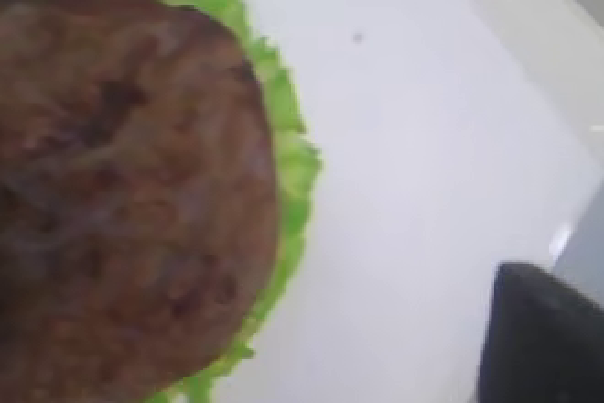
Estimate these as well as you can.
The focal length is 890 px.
Is the gripper currently to the right of the patty at 53,217, so that it must move left? Write 1 for yes and 0 for no.

1

How far forward must the end effector still travel before its fingertips draw even with the patty at 53,217? Report lengths in inches.

1.6

